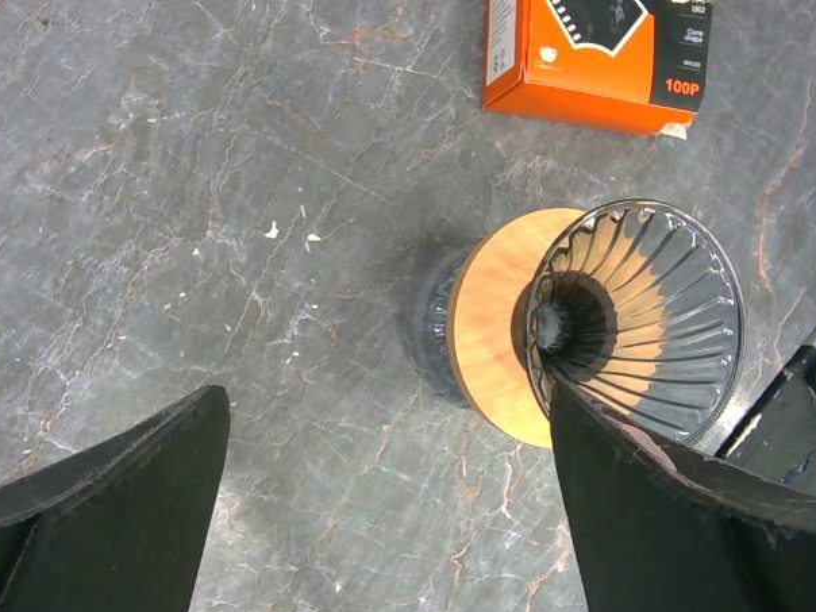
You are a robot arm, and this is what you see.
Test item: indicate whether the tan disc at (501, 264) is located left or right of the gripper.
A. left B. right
B.
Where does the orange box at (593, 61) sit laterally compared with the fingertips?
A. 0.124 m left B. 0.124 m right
B.
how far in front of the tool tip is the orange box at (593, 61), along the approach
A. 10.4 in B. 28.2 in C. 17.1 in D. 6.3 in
A.
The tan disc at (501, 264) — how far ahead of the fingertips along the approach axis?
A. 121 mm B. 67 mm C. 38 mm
A.
